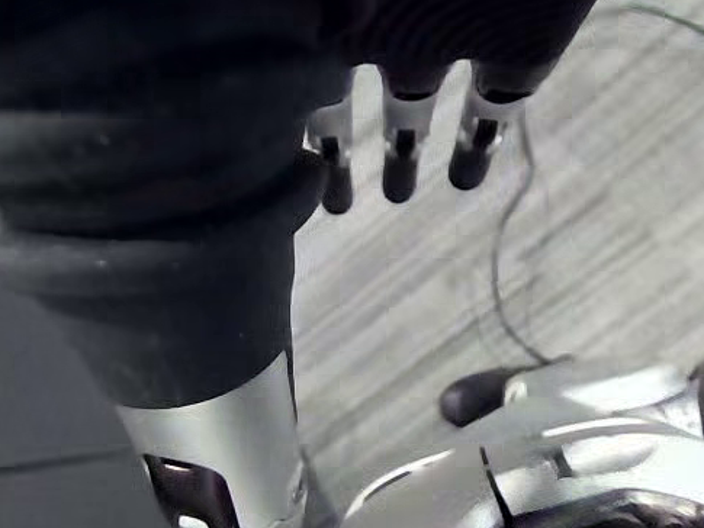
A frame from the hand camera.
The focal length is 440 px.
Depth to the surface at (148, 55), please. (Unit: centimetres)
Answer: 4.2 cm from the camera.
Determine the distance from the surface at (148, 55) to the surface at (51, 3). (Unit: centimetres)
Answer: approx 0.8 cm
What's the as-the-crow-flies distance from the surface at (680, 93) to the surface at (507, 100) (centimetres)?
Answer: Approximately 55.6 cm.
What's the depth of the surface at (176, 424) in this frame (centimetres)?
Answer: Depth: 7.3 cm.
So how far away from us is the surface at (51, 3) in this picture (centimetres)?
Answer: It's 3.6 cm away.
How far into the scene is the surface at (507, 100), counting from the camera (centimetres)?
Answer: Looks like 11.5 cm.
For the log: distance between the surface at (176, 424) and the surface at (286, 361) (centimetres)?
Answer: It comes to 2.3 cm.
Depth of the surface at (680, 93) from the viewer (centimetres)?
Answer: 50.6 cm.
